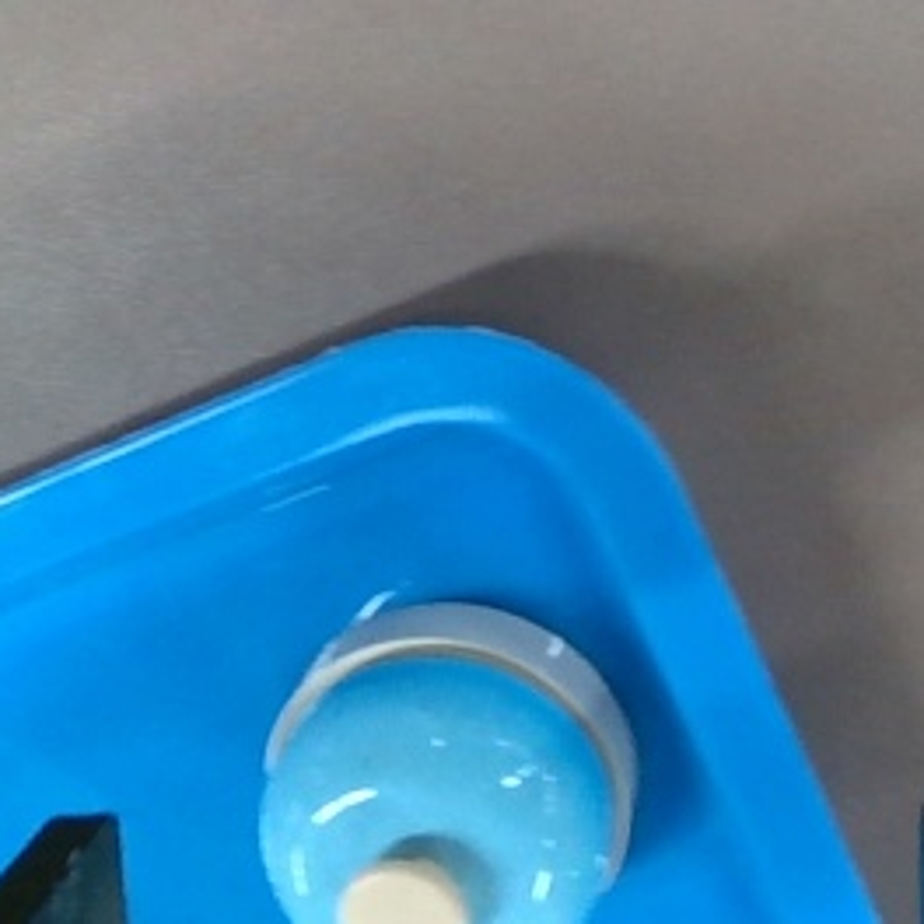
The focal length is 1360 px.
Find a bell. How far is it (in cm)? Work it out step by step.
Pixel: (446, 799)
Edges: (265, 780), (630, 821)
Span in the image = sqrt((630 - 265)^2 + (821 - 780)^2) = 367 px
True span ≈ 6.1 cm
Distance from the camera = focal length * true span / span in the image = 1360 * 6.1 / 367 = 22.6 cm
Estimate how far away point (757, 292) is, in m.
0.22
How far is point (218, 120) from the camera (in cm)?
22.1
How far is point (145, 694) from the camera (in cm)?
25.0
